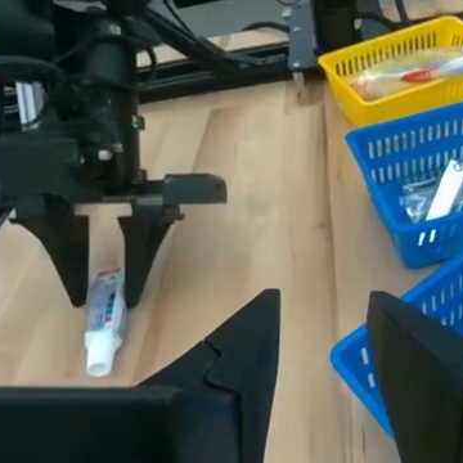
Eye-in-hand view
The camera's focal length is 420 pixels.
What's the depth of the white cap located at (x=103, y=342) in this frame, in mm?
276mm

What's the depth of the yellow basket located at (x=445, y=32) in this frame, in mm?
434mm

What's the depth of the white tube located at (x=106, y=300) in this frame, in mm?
304mm

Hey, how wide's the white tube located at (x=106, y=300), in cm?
2.5cm

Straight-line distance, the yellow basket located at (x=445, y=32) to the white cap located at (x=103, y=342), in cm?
43.3cm

